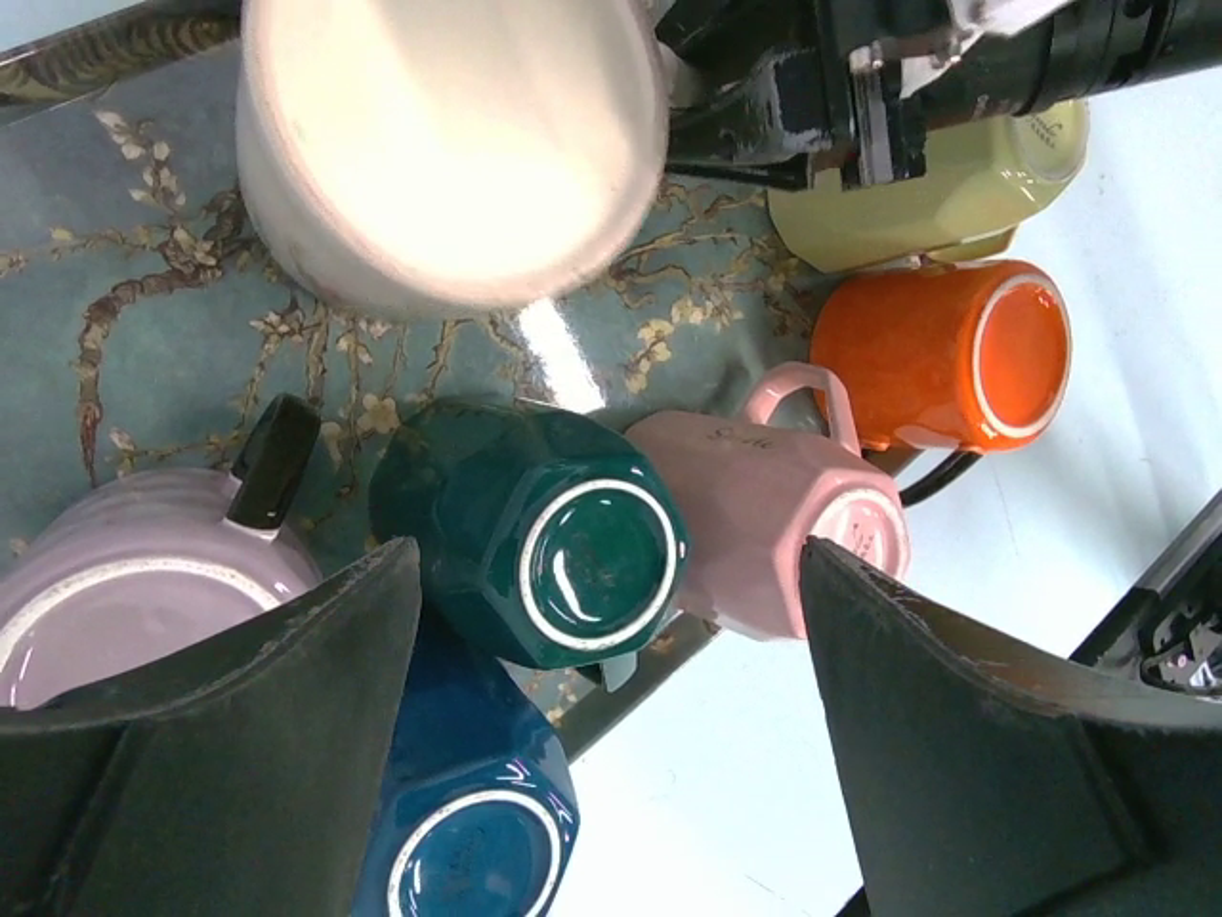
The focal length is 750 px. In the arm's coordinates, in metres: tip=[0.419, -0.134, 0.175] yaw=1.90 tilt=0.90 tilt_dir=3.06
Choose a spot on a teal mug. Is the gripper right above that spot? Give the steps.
Teal mug: pixel (545, 524)
Spot straight below the gripper: (530, 522)
Error right in the picture ≈ 0.004 m
Error up in the picture ≈ -0.001 m
Picture right, in the arm's axes = (cos(yaw), sin(yaw)) = (cos(1.90), sin(1.90)) = (-0.323, 0.946)
Picture up, in the arm's axes = (-sin(yaw), cos(yaw)) = (-0.946, -0.323)
Move = error right × picture right + error up × picture up = 0.004 × (-0.323, 0.946) + (-0.001) × (-0.946, -0.323) = (0.000, 0.004) m
New position = tip + move = (0.419, -0.134) + (0.000, 0.004) = (0.419, -0.130) m
Distance to move = √(0.000² + 0.004²) = 0.004 m
Lined up (within 0.02 m)? 0.004 < 0.02, so yes
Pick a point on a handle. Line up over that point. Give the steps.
Handle: pixel (273, 459)
Spot straight below the gripper: (530, 522)
Error right in the picture ≈ -0.058 m
Error up in the picture ≈ 0.015 m
Picture right, in the arm's axes = (cos(yaw), sin(yaw)) = (cos(1.90), sin(1.90)) = (-0.323, 0.946)
Picture up, in the arm's axes = (-sin(yaw), cos(yaw)) = (-0.946, -0.323)
Move = error right × picture right + error up × picture up = -0.058 × (-0.323, 0.946) + 0.015 × (-0.946, -0.323) = (0.005, -0.060) m
New position = tip + move = (0.419, -0.134) + (0.005, -0.060) = (0.424, -0.194) m
Distance to move = √(0.005² + (-0.060)²) = 0.060 m
Lined up already (within 0.02 m)? 0.060 ≥ 0.02, so no
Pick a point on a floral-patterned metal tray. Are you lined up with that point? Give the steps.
Floral-patterned metal tray: pixel (155, 325)
Spot straight below the gripper: (530, 522)
Error right in the picture ≈ -0.091 m
Error up in the picture ≈ 0.056 m
Picture right, in the arm's axes = (cos(yaw), sin(yaw)) = (cos(1.90), sin(1.90)) = (-0.323, 0.946)
Picture up, in the arm's axes = (-sin(yaw), cos(yaw)) = (-0.946, -0.323)
Move = error right × picture right + error up × picture up = -0.091 × (-0.323, 0.946) + 0.056 × (-0.946, -0.323) = (-0.024, -0.104) m
New position = tip + move = (0.419, -0.134) + (-0.024, -0.104) = (0.395, -0.238) m
Distance to move = √((-0.024)² + (-0.104)²) = 0.107 m
Lined up (within 0.02 m)? 0.107 ≥ 0.02, so no
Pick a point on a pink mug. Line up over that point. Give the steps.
Pink mug: pixel (757, 488)
Spot straight below the gripper: (530, 522)
Error right in the picture ≈ 0.087 m
Error up in the picture ≈ 0.001 m
Picture right, in the arm's axes = (cos(yaw), sin(yaw)) = (cos(1.90), sin(1.90)) = (-0.323, 0.946)
Picture up, in the arm's axes = (-sin(yaw), cos(yaw)) = (-0.946, -0.323)
Move = error right × picture right + error up × picture up = 0.087 × (-0.323, 0.946) + 0.001 × (-0.946, -0.323) = (-0.029, 0.082) m
New position = tip + move = (0.419, -0.134) + (-0.029, 0.082) = (0.390, -0.052) m
Distance to move = √((-0.029)² + 0.082²) = 0.087 m
Lined up already (within 0.02 m)? 0.087 ≥ 0.02, so no
